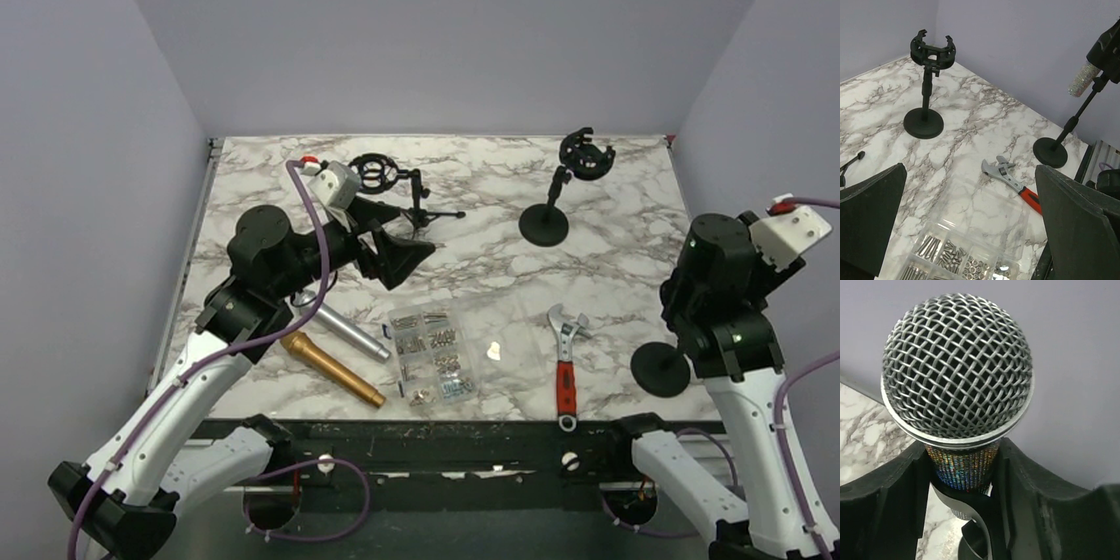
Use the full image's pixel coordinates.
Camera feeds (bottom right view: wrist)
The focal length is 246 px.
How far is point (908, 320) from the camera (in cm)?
7.7
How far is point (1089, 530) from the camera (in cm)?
4.0
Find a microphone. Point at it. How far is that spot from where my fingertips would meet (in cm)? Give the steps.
Where the fingertips would meet: at (964, 444), depth: about 14.9 cm
Microphone: at (957, 379), depth: about 7.3 cm
Forward = object depth - fingertip depth = 7.3 - 14.9 = -7.6 cm
Right of the fingertips: about 0.1 cm
Down from the fingertips: about -2.9 cm
Straight-line distance = sqrt(forward^2 + right^2 + down^2) = sqrt((-7.6)^2 + 0.1^2 + (-2.9)^2) = 8.1 cm
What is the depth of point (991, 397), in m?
0.076
